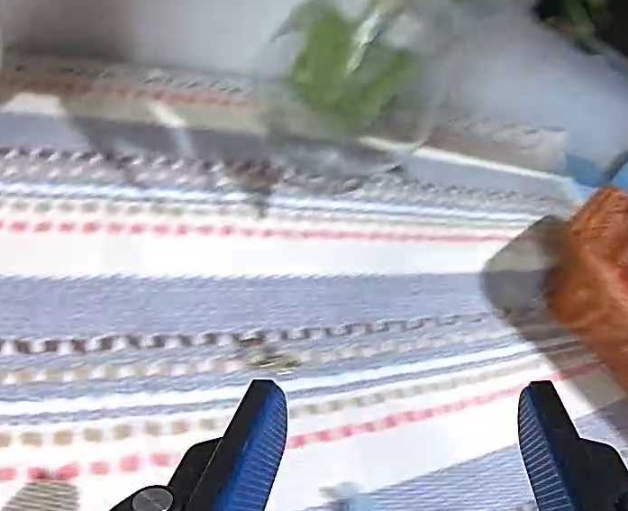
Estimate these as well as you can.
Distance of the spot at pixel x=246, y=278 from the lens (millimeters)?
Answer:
295 millimeters
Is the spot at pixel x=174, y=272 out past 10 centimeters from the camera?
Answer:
yes
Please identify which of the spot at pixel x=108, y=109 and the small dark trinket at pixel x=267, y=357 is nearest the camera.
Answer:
the small dark trinket at pixel x=267, y=357
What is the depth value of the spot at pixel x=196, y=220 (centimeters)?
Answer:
30.9 centimeters
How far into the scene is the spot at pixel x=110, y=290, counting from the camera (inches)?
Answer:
10.0 inches
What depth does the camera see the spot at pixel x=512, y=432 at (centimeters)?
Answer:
29.5 centimeters
